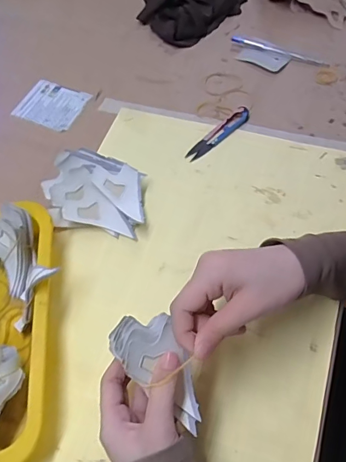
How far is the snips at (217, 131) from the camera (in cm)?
54.1
